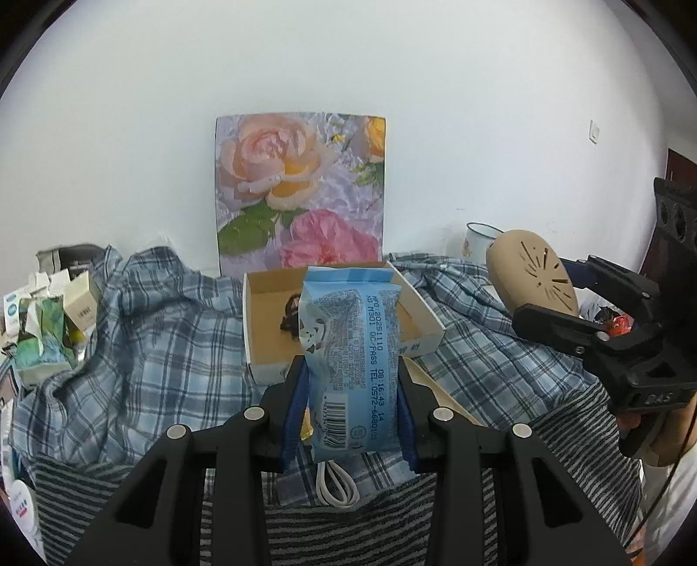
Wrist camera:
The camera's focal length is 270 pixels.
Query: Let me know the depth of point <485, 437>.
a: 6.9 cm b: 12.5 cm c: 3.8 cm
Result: a
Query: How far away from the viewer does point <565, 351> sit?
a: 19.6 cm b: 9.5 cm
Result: b
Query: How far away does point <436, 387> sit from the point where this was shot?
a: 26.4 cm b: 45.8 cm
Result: a
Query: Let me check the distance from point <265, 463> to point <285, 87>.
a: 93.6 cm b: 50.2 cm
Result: b
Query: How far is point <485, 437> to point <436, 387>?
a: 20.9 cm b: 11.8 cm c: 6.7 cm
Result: a
